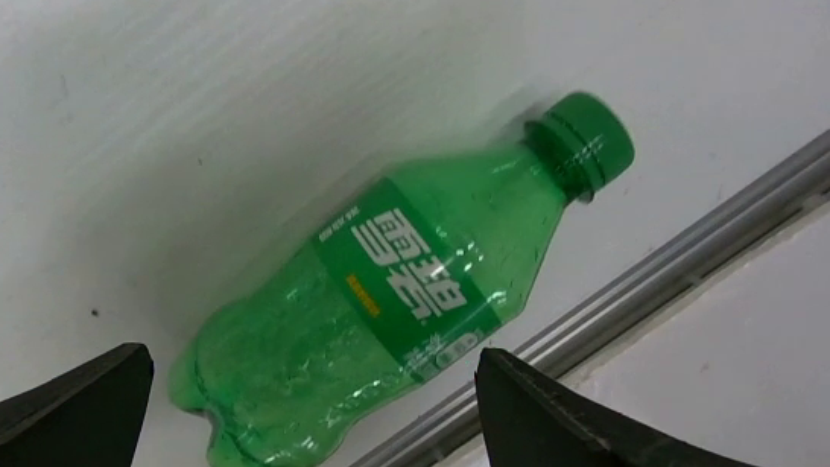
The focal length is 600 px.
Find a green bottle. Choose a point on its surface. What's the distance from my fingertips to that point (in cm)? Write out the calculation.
Where the fingertips would meet: at (310, 360), depth ≈ 14.9 cm
Green bottle: at (412, 276), depth ≈ 16.3 cm
Ahead = object depth - fingertip depth = 16.3 - 14.9 = 1.4 cm
Right of the fingertips ≈ 2.7 cm
Down from the fingertips ≈ -2.1 cm
Total distance = √(ahead² + right² + down²) = √(1.4² + 2.7² + (-2.1)²) = 3.7 cm
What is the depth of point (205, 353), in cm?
19.0
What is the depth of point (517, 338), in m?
0.260
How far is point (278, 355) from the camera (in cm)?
17.8
